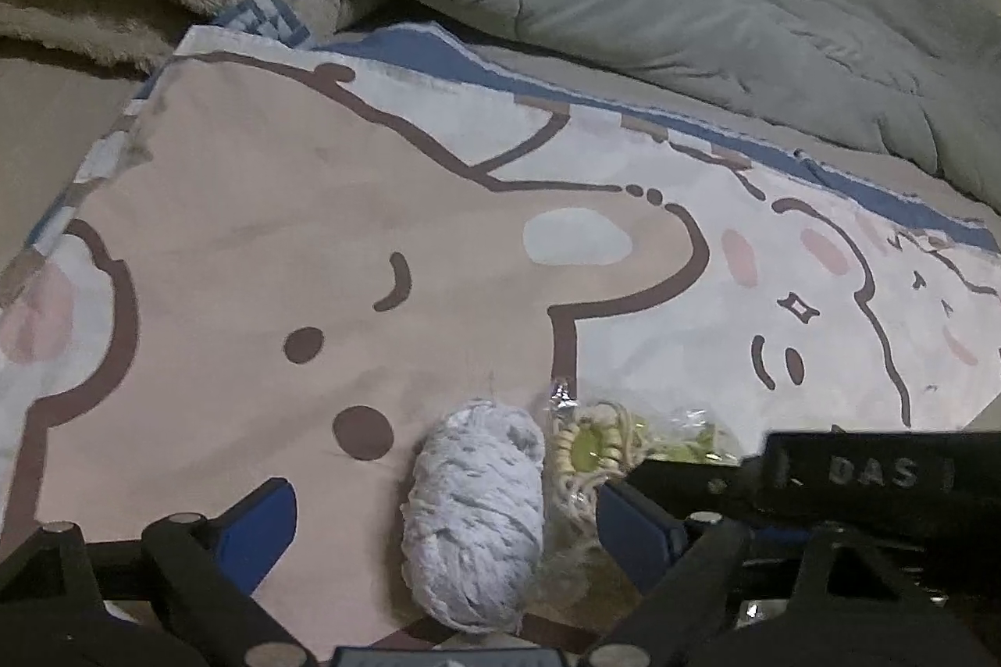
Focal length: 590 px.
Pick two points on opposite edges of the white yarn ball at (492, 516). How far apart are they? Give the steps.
Real span ≈ 4.6 cm
Endpoints: (403, 515), (542, 518)
Span in the image = √((542 - 403)² + (518 - 515)²) = 139 px
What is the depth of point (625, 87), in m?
0.523
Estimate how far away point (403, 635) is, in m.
0.178
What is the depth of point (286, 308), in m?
0.257
